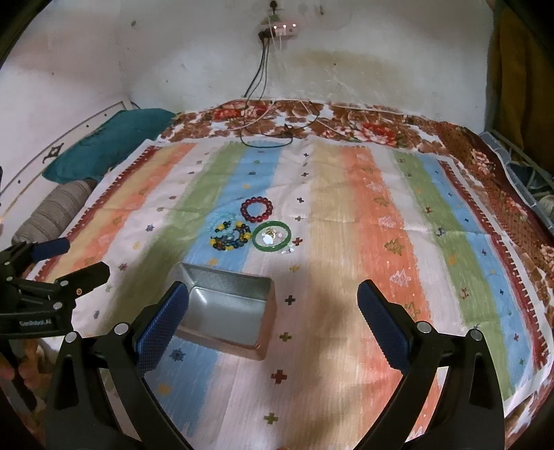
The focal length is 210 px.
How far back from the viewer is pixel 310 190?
0.491m

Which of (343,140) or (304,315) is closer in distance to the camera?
(304,315)

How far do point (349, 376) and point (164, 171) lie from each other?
2.340ft

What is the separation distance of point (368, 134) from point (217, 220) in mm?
661

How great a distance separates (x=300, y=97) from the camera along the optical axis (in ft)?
2.854

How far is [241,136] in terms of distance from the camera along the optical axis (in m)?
0.770

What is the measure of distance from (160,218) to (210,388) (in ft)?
1.254

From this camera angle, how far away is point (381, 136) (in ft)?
2.345

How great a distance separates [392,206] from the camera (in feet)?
1.469

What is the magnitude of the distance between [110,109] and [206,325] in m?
1.307

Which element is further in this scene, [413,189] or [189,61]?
[189,61]

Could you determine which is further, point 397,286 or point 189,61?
point 189,61

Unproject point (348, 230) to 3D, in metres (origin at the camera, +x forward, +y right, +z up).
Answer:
(0.395, 0.138, -0.009)

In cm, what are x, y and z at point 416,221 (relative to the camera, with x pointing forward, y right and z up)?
(41.1, 32.0, 1.1)

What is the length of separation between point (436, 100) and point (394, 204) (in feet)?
2.661

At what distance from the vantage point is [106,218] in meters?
0.459

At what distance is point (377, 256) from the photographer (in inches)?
13.79

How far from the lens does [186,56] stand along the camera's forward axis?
0.765 m

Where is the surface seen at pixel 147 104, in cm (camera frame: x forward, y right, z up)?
(96.3, -78.1, 73.6)

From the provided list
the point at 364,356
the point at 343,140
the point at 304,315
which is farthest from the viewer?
the point at 343,140

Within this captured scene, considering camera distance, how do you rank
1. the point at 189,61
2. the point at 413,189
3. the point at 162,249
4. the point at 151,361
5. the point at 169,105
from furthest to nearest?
the point at 169,105 > the point at 189,61 > the point at 413,189 > the point at 162,249 > the point at 151,361

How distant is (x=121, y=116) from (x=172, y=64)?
1.288ft

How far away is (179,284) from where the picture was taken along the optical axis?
0.102 m
